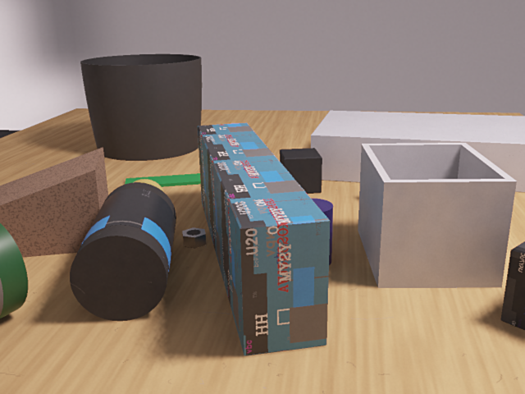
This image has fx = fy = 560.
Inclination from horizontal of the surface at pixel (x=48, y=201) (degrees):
90
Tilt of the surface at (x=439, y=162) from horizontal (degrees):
90
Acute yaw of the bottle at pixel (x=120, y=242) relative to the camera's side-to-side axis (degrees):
85
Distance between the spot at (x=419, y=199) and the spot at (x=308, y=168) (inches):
7
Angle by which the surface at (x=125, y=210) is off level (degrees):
2
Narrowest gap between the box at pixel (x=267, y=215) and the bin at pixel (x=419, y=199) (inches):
2
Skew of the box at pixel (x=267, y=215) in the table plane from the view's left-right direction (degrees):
79
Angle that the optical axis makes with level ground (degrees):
19
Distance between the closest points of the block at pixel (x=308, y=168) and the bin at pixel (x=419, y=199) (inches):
3
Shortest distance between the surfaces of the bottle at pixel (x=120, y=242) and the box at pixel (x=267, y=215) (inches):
1
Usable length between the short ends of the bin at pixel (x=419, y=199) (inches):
3
